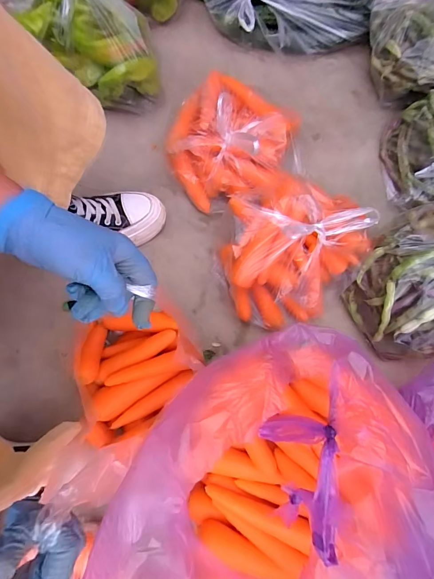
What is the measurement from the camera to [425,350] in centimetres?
52.9

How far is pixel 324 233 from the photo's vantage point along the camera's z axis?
1.724ft

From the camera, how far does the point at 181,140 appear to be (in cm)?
59.3

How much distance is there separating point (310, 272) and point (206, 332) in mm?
200

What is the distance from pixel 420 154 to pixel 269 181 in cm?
28.8

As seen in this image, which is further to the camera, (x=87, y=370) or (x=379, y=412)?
(x=87, y=370)

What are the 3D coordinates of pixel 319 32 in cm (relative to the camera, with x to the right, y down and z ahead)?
(21.4, -53.6, 73.9)

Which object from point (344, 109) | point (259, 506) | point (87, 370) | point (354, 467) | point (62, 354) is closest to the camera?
point (354, 467)

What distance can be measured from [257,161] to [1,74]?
401mm

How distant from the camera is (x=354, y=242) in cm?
54.3

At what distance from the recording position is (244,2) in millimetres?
701

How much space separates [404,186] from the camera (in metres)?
0.649

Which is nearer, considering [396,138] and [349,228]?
[349,228]

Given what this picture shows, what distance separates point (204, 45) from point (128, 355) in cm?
71.2

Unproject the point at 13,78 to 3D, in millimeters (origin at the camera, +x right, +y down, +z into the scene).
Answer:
(-204, -210, 354)

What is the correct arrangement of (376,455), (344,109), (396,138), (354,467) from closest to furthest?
(376,455)
(354,467)
(396,138)
(344,109)

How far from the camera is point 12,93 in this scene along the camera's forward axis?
358 mm

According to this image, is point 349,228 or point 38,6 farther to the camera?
point 38,6

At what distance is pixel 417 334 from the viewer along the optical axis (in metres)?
0.529

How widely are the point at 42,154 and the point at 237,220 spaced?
10.73 inches

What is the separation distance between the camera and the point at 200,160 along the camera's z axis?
611 mm

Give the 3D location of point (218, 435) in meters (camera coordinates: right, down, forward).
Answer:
(0.002, 0.118, 0.286)

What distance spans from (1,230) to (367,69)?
76.9 centimetres
